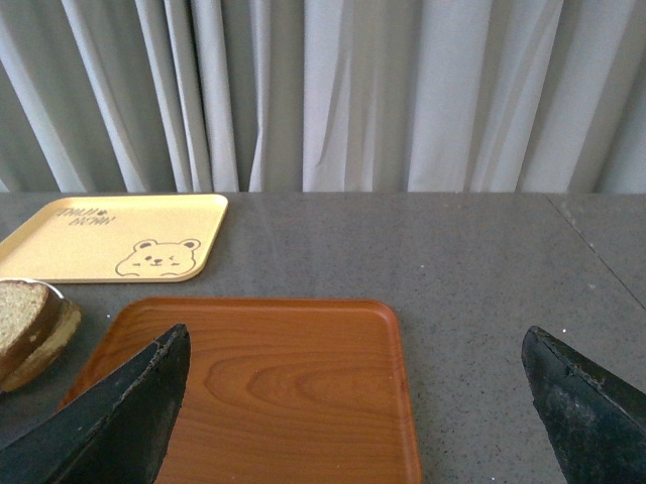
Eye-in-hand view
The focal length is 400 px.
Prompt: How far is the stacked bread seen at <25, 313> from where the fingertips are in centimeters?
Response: 37.0 centimeters

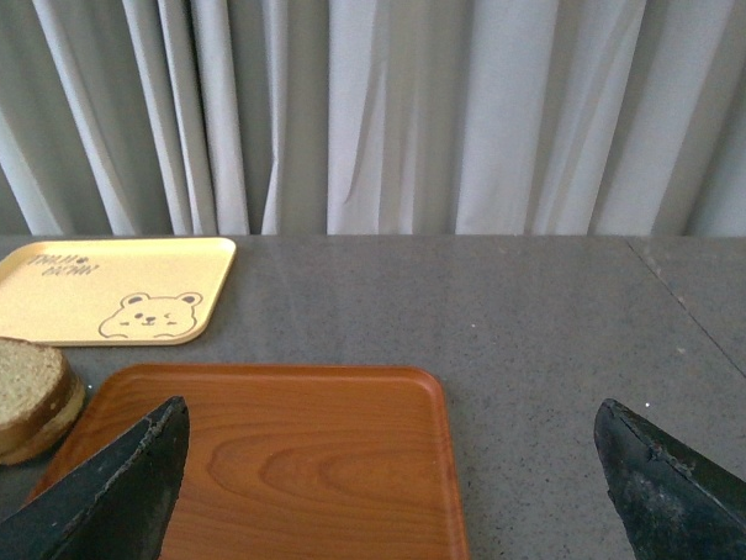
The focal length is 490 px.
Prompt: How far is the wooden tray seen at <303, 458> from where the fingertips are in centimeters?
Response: 30.2 centimeters

